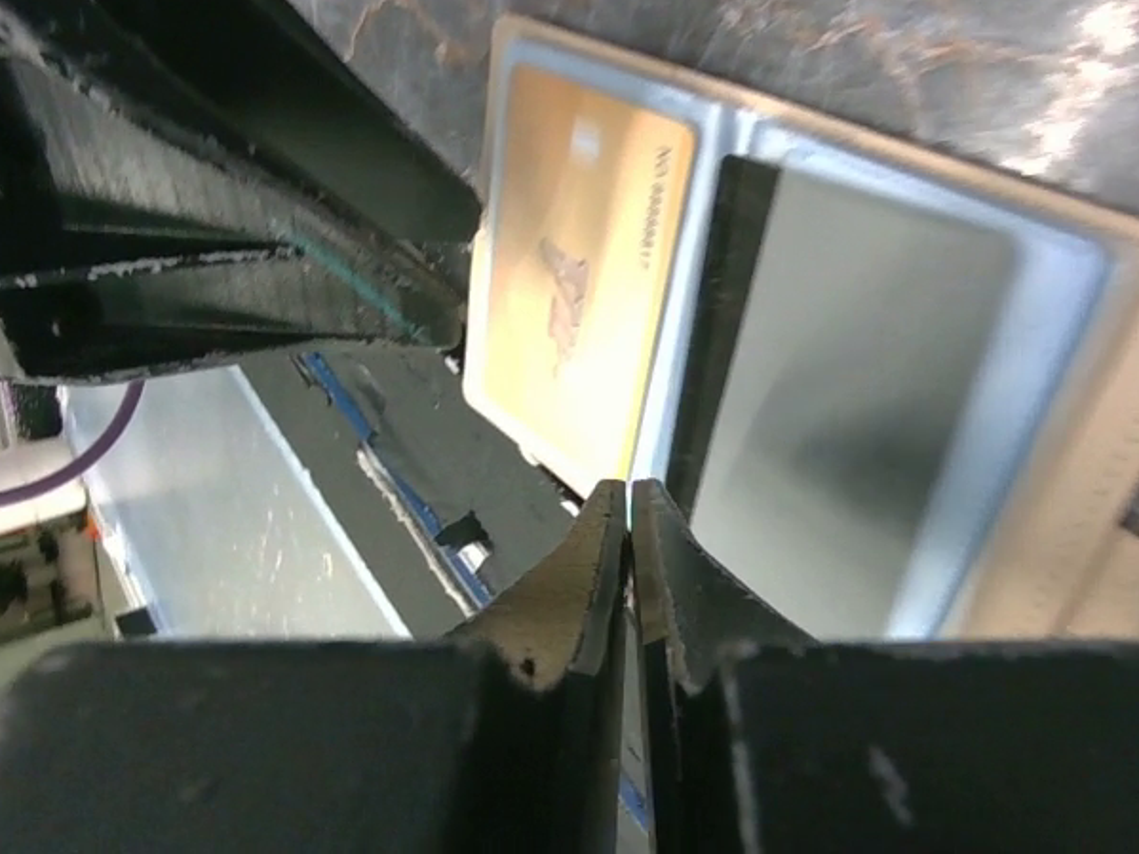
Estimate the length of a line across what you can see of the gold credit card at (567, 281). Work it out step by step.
True size: about 8.9 cm
Opposite edges: (533, 449), (605, 95)
Size in the image = sqrt((605 - 533)^2 + (449 - 95)^2) = 361 px
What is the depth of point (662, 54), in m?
0.164
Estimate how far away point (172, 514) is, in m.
0.542
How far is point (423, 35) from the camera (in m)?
0.224
